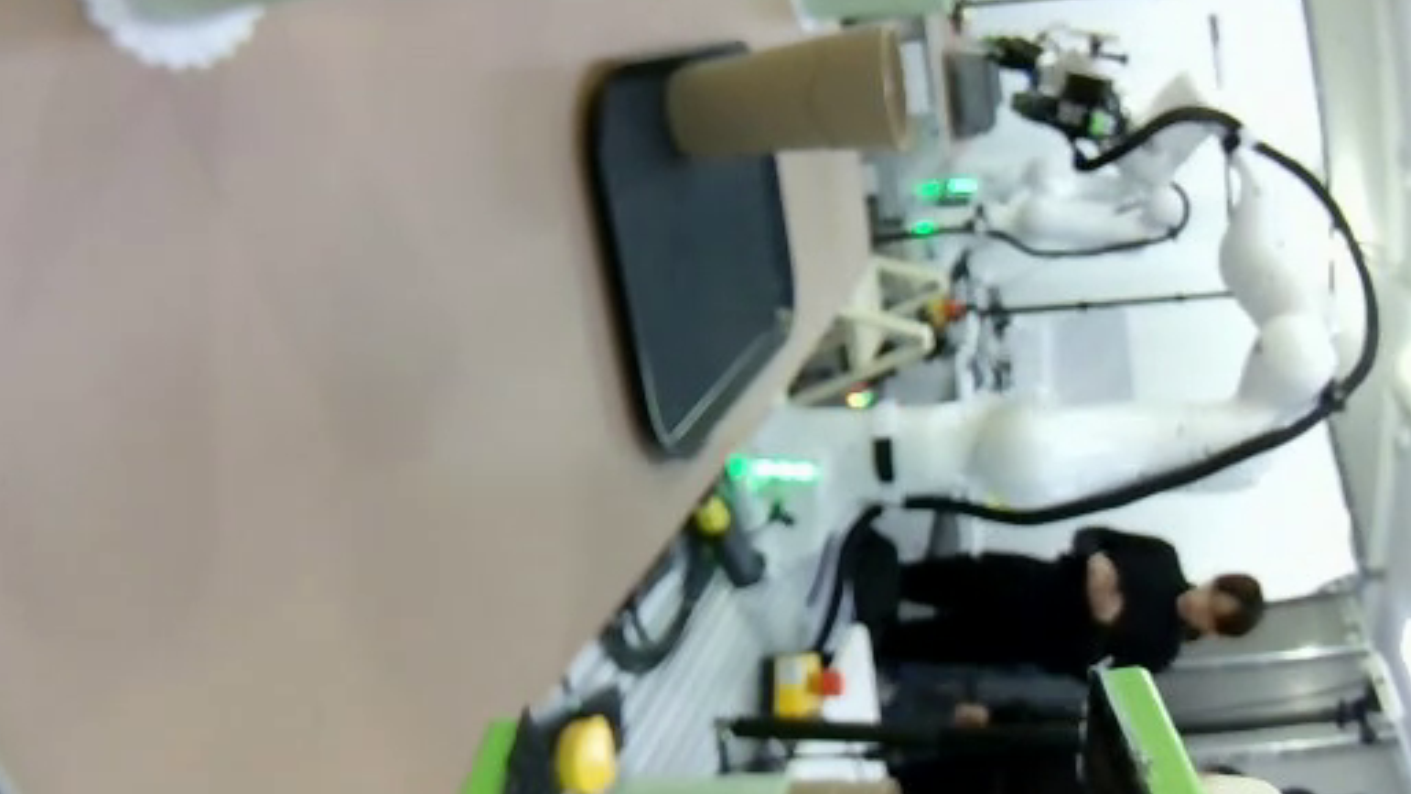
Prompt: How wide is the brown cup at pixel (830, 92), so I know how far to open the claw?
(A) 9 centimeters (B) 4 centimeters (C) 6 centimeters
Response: (C)

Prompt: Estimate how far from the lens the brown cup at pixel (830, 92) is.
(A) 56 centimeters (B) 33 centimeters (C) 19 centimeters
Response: (A)

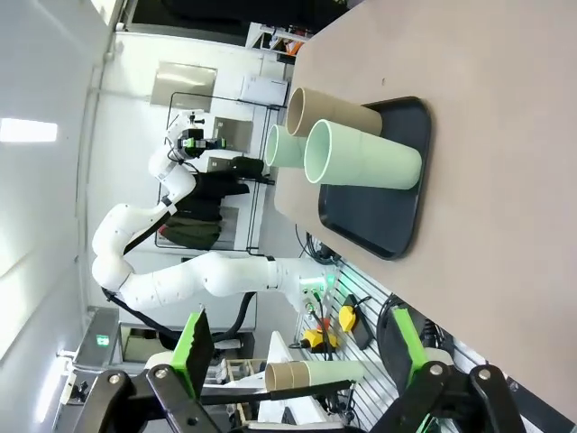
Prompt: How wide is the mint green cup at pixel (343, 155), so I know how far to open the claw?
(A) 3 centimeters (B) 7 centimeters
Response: (B)

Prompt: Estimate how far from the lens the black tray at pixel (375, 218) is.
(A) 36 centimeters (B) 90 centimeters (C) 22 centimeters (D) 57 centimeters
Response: (D)

